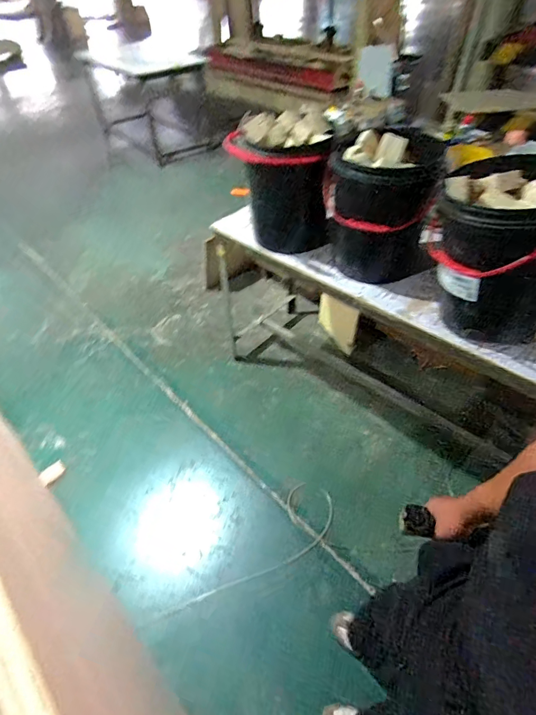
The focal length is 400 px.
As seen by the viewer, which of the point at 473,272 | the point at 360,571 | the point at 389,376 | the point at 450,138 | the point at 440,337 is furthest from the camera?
the point at 450,138

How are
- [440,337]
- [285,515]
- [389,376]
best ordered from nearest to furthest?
1. [440,337]
2. [285,515]
3. [389,376]

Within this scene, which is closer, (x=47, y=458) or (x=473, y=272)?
(x=473, y=272)

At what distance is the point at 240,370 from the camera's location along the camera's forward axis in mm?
2338

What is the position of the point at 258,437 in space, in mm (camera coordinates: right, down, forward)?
(-43, 376, 1899)

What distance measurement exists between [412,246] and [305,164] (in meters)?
0.432

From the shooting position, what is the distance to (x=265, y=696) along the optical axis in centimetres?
125.5

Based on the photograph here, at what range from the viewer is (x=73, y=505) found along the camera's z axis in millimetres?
1694

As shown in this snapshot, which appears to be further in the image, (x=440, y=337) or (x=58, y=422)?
(x=58, y=422)

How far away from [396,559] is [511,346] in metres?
0.925

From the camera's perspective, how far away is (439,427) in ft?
5.939

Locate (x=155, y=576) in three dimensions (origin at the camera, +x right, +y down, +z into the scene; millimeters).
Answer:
(-407, 794, 1468)

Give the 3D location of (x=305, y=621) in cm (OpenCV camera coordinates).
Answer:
(13.0, 90.6, 139.2)

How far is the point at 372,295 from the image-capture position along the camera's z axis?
4.363 ft

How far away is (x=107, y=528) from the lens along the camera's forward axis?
1.688 m

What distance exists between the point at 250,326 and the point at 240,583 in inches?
51.50

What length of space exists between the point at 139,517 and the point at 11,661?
1608 mm

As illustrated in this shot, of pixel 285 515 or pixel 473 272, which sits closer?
pixel 473 272

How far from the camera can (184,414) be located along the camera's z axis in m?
2.119

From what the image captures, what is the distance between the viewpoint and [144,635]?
51.07 inches

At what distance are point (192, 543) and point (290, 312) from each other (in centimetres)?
143.1

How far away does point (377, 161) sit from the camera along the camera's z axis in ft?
4.023

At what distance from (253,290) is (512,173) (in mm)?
1925
